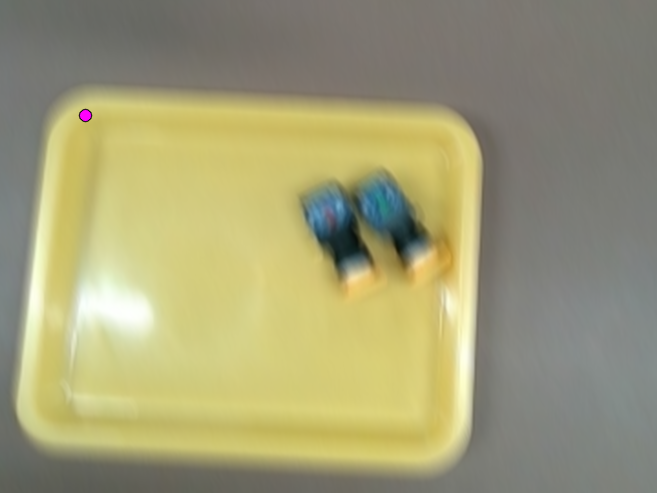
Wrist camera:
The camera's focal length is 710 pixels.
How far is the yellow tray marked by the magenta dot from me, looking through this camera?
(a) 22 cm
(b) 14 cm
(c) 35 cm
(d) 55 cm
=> (d) 55 cm
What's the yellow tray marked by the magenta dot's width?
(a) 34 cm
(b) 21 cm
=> (a) 34 cm
